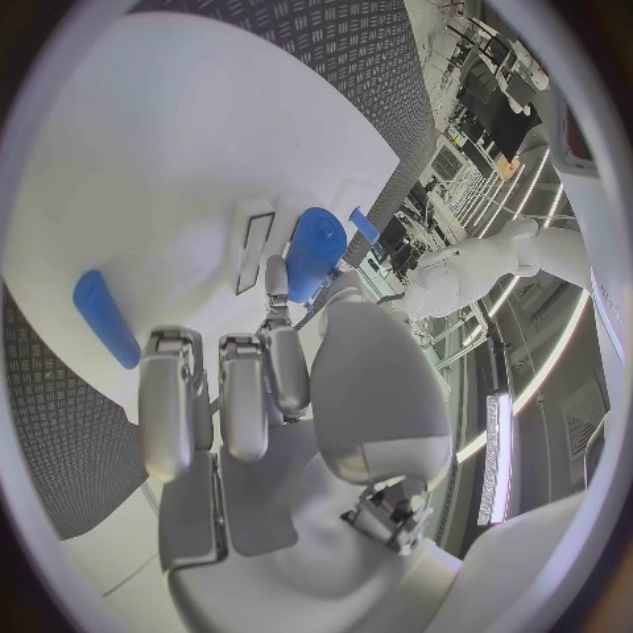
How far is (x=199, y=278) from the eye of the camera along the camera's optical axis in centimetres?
9.7

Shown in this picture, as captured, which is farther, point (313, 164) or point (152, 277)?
point (313, 164)

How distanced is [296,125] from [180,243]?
0.078m

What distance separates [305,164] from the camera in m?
0.101

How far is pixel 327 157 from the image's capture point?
0.111m

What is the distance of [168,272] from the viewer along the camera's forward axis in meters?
0.074

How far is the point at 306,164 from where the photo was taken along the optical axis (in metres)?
0.102

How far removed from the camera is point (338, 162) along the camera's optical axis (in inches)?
4.92

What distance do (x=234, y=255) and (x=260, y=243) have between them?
1.8 centimetres

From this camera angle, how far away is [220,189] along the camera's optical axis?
70 millimetres

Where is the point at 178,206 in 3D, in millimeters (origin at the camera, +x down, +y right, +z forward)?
(-38, -57, 58)

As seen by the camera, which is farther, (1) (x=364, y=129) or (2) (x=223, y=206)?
(1) (x=364, y=129)

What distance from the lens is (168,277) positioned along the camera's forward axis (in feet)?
0.248

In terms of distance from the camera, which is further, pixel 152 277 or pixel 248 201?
pixel 248 201

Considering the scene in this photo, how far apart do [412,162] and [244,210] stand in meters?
0.393

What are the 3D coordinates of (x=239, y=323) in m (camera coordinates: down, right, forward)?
(0.007, -0.080, 0.189)

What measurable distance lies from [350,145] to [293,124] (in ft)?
0.233
